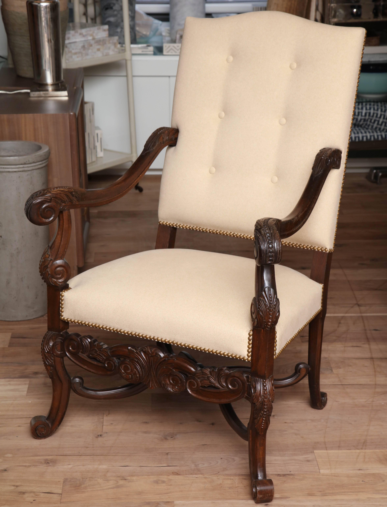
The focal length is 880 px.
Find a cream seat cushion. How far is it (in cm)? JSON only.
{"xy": [186, 299], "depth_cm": 220.4}
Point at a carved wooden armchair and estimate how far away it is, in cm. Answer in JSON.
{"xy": [196, 292], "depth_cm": 222.8}
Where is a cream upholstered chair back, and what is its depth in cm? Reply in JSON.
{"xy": [258, 122], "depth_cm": 253.2}
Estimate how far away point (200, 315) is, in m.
2.162
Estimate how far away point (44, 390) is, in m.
2.670
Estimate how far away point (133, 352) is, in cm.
226.7
